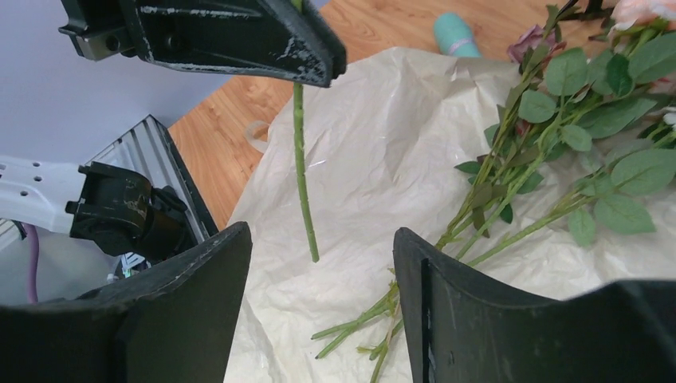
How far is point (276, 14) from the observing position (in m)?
0.130

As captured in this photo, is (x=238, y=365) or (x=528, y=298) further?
(x=238, y=365)

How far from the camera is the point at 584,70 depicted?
0.318m

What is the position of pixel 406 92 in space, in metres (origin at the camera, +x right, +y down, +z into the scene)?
(0.085, -0.114, 0.402)

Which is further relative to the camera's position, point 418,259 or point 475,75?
point 475,75

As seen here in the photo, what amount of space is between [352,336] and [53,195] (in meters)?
0.332

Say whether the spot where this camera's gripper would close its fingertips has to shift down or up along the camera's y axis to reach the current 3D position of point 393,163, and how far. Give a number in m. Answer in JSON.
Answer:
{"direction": "up", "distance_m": 0.048}

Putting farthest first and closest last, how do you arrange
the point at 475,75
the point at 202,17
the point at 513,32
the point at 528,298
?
the point at 513,32 → the point at 475,75 → the point at 202,17 → the point at 528,298

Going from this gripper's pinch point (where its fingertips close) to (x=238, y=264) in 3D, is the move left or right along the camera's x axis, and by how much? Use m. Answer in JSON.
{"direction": "left", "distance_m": 0.031}

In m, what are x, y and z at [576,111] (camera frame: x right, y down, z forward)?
(0.230, -0.074, 0.322)

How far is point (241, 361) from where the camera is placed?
1.202 ft

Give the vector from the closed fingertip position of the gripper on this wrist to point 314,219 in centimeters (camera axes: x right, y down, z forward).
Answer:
(-1.9, 1.8, 27.4)

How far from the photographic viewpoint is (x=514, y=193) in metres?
0.327

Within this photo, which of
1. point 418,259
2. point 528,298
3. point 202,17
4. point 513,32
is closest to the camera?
point 528,298

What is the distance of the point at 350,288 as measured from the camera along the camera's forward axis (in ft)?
1.206

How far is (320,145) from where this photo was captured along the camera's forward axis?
439 mm

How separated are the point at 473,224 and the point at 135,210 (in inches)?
14.47

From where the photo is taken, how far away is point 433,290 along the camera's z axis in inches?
3.38

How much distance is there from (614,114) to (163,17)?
37.6 cm

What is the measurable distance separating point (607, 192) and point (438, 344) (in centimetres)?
30.4

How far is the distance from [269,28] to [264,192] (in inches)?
12.61

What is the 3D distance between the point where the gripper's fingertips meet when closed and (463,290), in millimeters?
82

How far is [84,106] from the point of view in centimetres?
59.4

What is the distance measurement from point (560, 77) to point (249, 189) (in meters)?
0.373

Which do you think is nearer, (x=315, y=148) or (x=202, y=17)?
(x=202, y=17)

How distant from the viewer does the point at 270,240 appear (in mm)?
423

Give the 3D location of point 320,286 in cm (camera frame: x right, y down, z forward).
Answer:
(-1.6, 10.8, 38.0)
